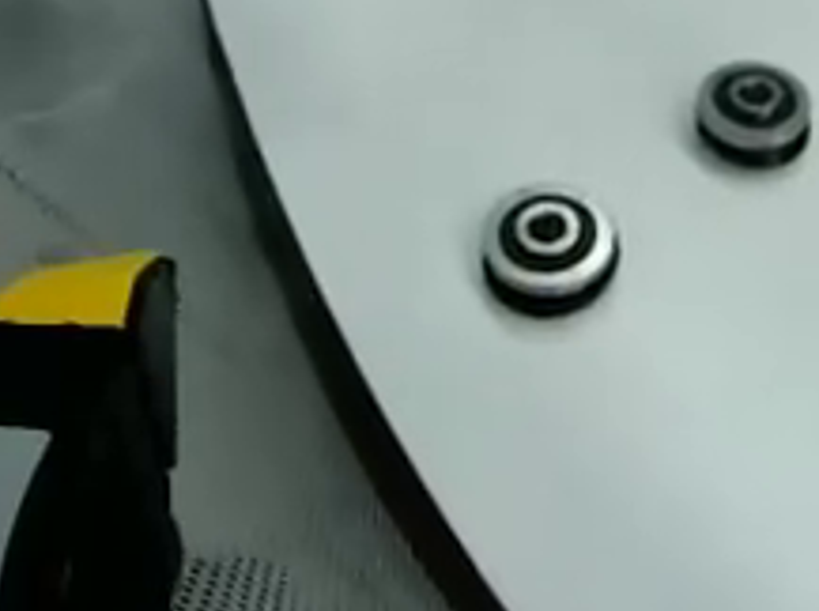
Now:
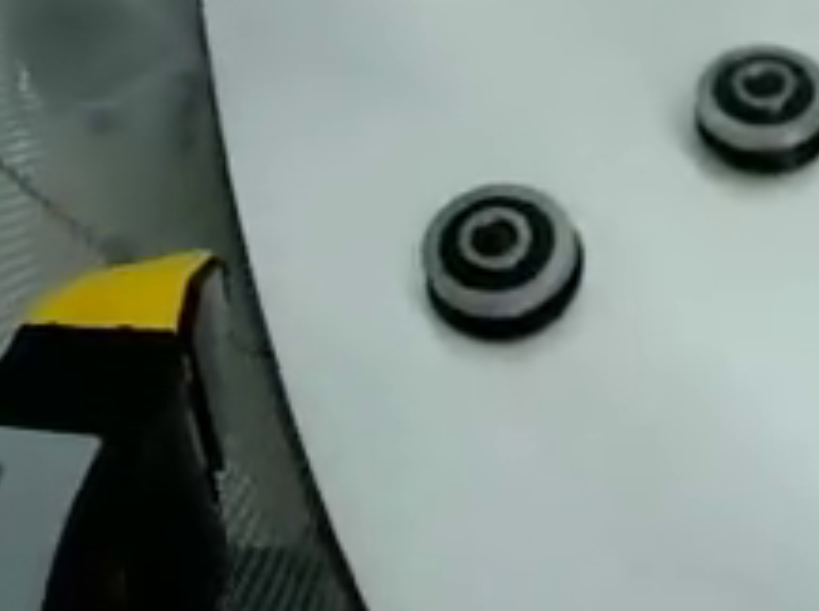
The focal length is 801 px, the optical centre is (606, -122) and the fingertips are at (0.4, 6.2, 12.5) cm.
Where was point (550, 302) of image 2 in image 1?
[593, 284]
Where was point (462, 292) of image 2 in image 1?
[517, 273]
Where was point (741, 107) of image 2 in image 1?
[738, 112]
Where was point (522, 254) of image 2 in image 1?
[572, 242]
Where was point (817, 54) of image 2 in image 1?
[796, 69]
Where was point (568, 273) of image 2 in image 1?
[607, 259]
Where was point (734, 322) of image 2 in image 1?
[745, 295]
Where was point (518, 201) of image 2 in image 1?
[564, 197]
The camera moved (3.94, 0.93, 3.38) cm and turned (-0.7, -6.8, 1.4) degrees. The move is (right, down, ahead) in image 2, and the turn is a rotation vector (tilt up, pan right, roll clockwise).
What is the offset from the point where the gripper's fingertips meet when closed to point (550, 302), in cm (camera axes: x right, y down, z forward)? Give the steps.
In image 1: (593, 284)
Lens distortion: noticeable, but triangulation still works here
With the camera's turn undone = (593, 284) rotated by (0.7, 6.8, -1.4) degrees = (698, 273)
Disparity in x = 698 − 550 = 148 px
Pixels from centre = 698 − 606 = 92 px
Depth = (focal length × move right − pixels from centre × move ahead) / disparity = (801 × 3.94 − 92 × 3.38) / 148 = (3155.94 − 310.96) / 148 = 2844.98 / 148 = 19.2 cm
Right of the camera ≈ -1.5 cm
Down from the camera ≈ 11.3 cm
From the fingertips = (right, down, depth) − fingertips = (-1.5, 11.3, 19.2) − (0.4, 6.2, 12.5) = (-1.9, 5.1, 6.7) cm
Between the fingers? no
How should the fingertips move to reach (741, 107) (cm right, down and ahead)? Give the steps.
In image 1: (738, 112)
Lens distortion: small
With the camera's turn undone = (738, 112) rotated by (0.7, 6.8, -1.4) degrees = (843, 103)
Disparity in x = 843 − 741 = 102 px
Pixels from centre = 843 − 606 = 237 px
Depth = (focal length × move right − pixels from centre × move ahead) / disparity = (801 × 3.94 − 237 × 3.38) / 102 = (3155.94 − 801.06) / 102 = 2354.88 / 102 = 23.1 cm
Right of the camera ≈ 4.1 cm
Down from the camera ≈ 6.9 cm
From the fingertips = (right, down, depth) − fingertips = (4.1, 6.9, 23.1) − (0.4, 6.2, 12.5) = (3.7, 0.7, 10.6) cm
Between the fingers? no
